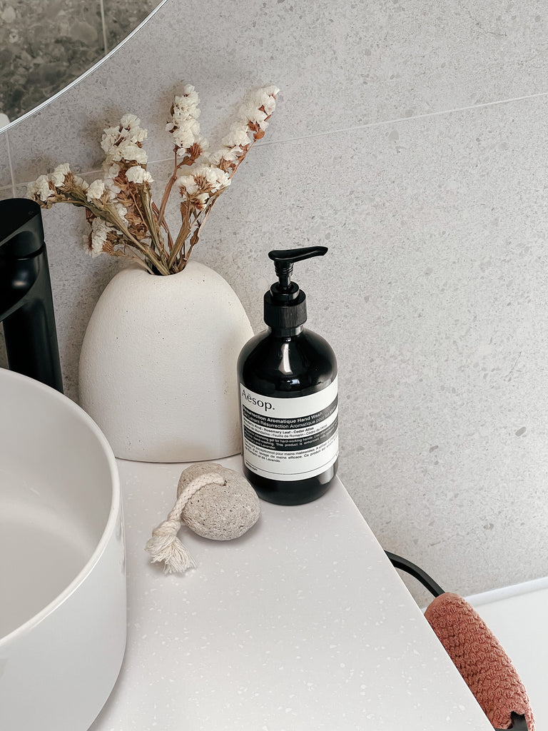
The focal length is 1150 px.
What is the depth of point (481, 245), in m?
1.09
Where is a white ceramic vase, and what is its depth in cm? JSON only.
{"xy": [165, 365], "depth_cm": 93.7}
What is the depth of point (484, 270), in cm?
110.4
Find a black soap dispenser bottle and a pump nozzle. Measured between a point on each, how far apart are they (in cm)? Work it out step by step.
Black soap dispenser bottle: pixel (287, 395), depth ≈ 89.0 cm
Pump nozzle: pixel (287, 290), depth ≈ 89.1 cm
Difference across the image ≈ 8.2 cm
Depth difference = 89.1 − 89.0 = 0.1 cm
Total distance = √(difference across the image² + depth difference²) = √(8.2² + 0.1²) = 8.2 cm
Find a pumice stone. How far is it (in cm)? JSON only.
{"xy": [204, 513], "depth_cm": 89.1}
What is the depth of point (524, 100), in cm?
101.8
